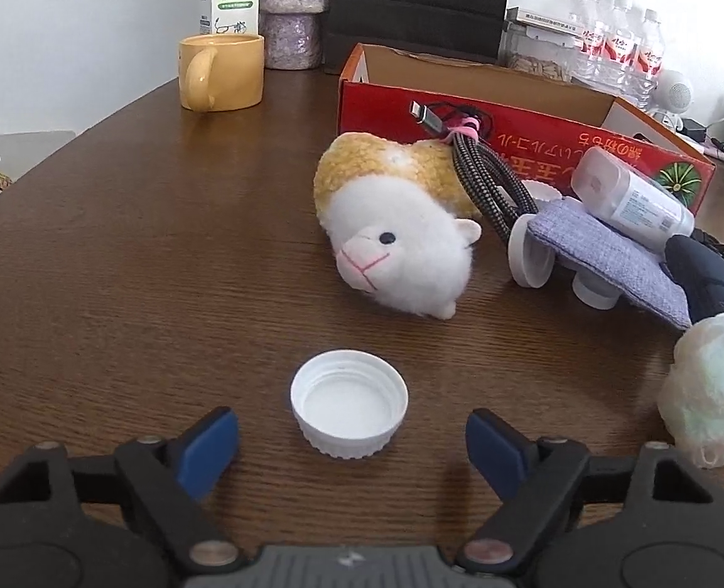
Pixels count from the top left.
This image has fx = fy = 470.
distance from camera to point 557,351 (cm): 21.3
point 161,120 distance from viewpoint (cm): 42.8
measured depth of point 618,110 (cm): 47.7
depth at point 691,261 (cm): 24.3
